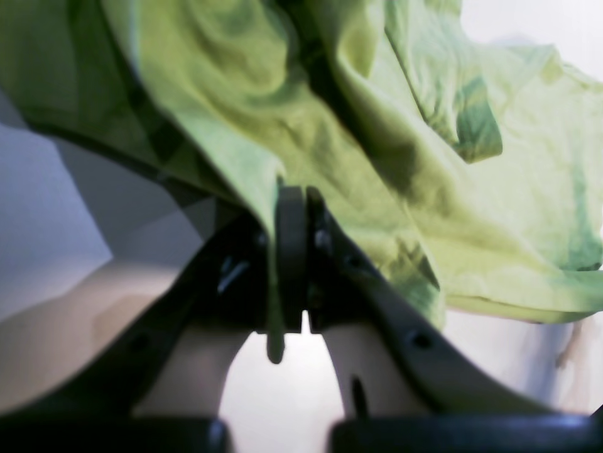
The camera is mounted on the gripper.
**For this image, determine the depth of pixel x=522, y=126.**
approx. 29.1 cm

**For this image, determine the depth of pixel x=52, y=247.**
approx. 9.9 cm

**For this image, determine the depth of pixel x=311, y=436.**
approx. 16.4 cm

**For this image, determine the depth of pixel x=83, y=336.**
approx. 10.4 cm

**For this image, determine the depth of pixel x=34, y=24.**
approx. 9.2 cm

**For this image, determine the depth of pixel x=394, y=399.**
approx. 6.1 cm

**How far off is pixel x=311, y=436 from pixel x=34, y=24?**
approx. 19.2 cm

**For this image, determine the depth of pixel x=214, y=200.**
approx. 13.0 cm

